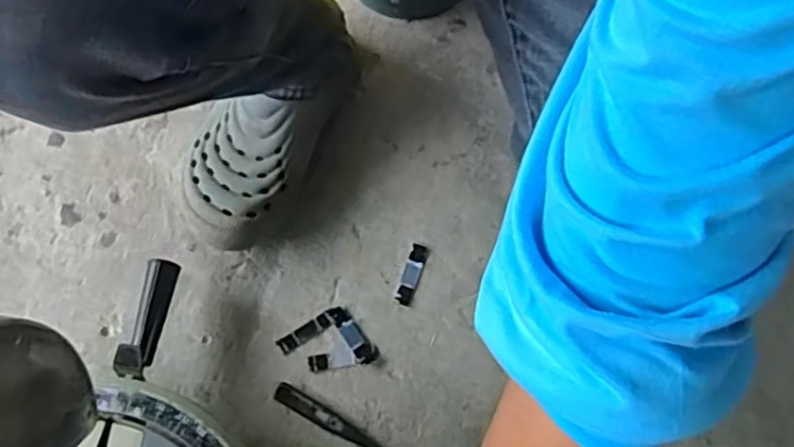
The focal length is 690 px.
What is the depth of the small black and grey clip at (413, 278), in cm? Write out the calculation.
Edges: (423, 245), (400, 304)
Actual size ≈ 6.3 cm
Apparent size = √((423 − 400)² + (304 − 245)²) = 63 px
Distance from the camera = focal length × actual size ÷ apparent size = 690 × 6.3 ÷ 63 = 69.0 cm
